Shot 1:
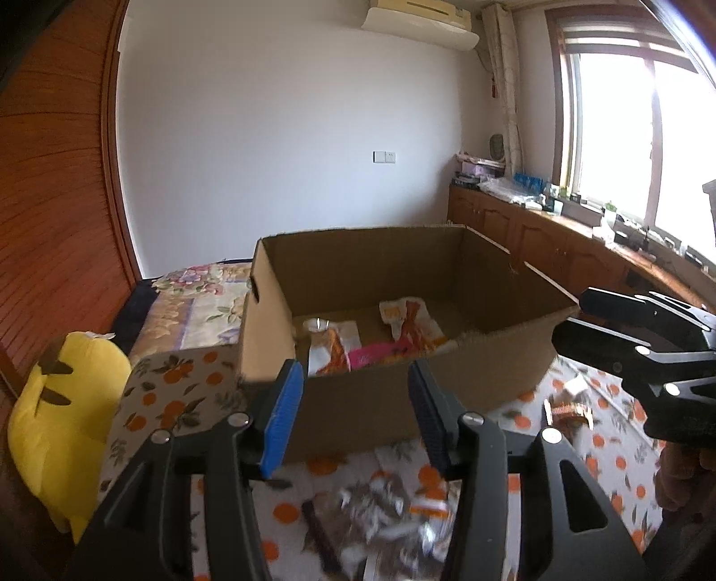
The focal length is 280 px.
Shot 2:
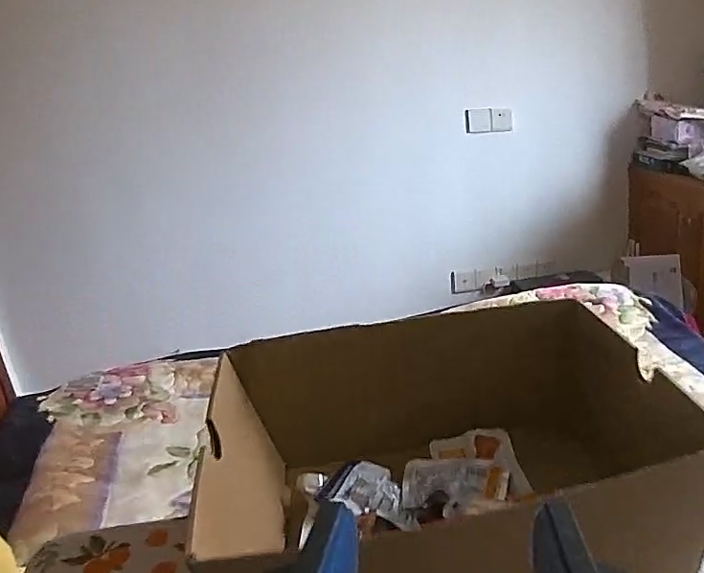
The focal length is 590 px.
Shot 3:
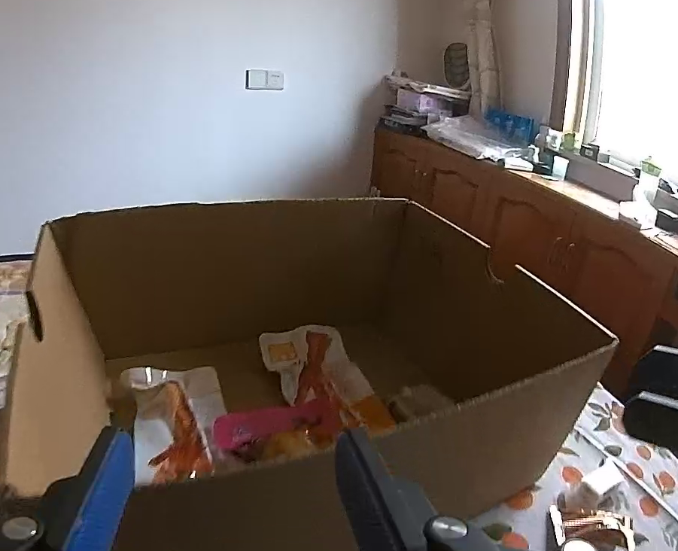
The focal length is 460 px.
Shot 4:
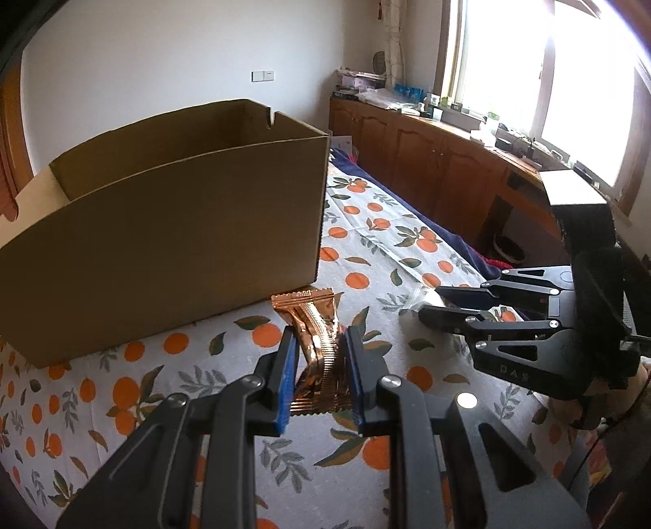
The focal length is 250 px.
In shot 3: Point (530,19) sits 1.7 m from the camera.
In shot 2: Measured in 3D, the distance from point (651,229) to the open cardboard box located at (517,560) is 2.1 m.
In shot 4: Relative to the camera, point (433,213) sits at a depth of 1.4 m.
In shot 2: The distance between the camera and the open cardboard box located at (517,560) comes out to 0.3 m.
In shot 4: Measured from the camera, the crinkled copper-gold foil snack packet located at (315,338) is 0.1 m away.
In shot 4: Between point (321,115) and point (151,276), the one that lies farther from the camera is point (321,115).
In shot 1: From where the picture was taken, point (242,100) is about 1.4 m away.
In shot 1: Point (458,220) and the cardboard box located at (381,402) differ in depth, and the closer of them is the cardboard box located at (381,402).
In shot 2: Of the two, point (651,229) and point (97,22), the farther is point (651,229).
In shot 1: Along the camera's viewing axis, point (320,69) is 1.4 m out.
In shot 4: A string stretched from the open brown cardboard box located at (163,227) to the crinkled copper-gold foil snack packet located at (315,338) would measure 0.1 m.
